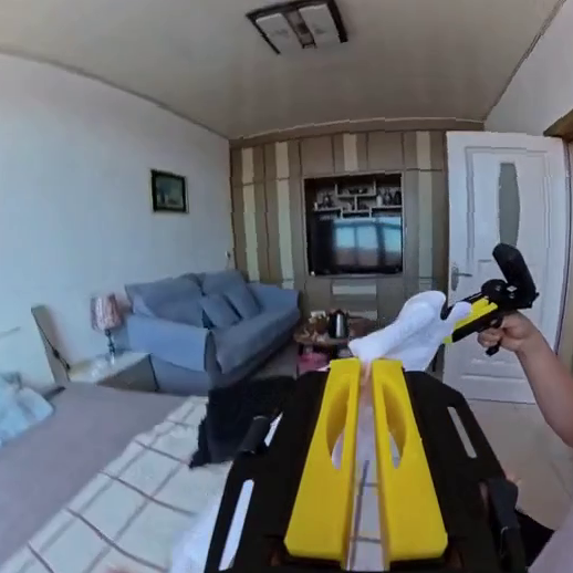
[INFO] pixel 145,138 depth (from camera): 2.93 metres.
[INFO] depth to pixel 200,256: 3.78 metres.
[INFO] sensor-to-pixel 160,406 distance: 1.27 metres.
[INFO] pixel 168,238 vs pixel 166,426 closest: Pixel 166,426.
